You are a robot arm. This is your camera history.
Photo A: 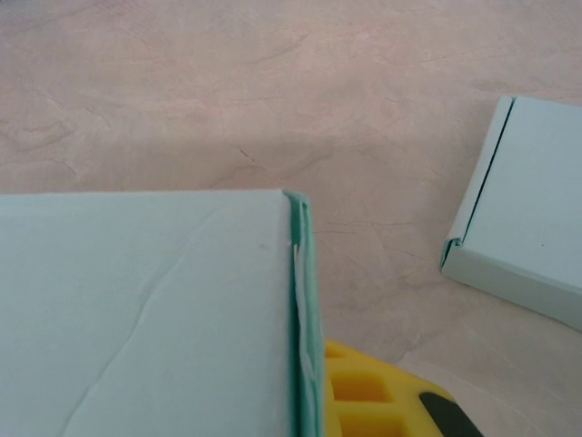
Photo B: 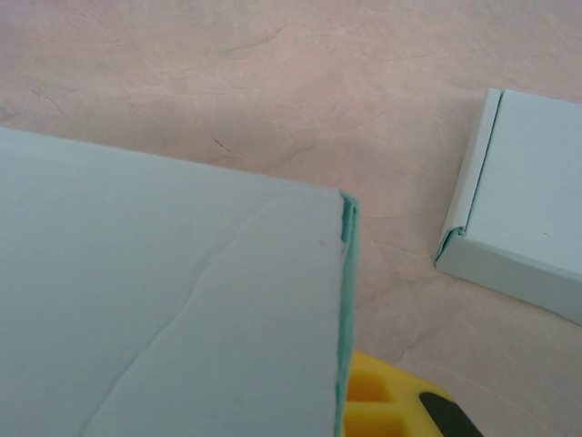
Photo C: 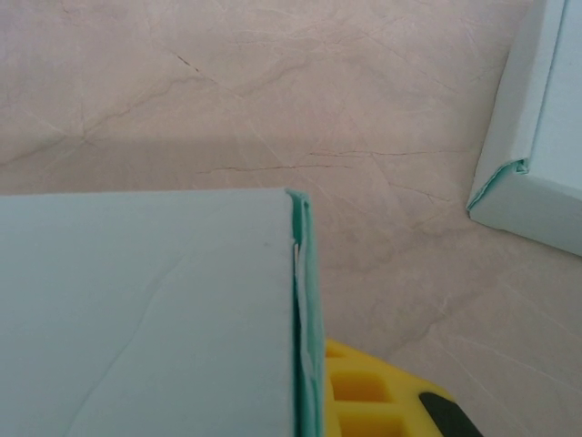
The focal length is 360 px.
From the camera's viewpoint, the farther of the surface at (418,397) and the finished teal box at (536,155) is the finished teal box at (536,155).
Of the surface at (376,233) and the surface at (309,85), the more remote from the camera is the surface at (309,85).
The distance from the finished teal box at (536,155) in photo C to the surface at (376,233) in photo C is 2.5 in.
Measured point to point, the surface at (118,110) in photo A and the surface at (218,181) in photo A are 6.0 in apart.
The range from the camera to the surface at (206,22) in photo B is 13.3 in.
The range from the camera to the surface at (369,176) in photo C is 6.5 in.
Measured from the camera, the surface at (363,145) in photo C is 6.8 in away.
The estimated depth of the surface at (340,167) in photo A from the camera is 10.2 in.
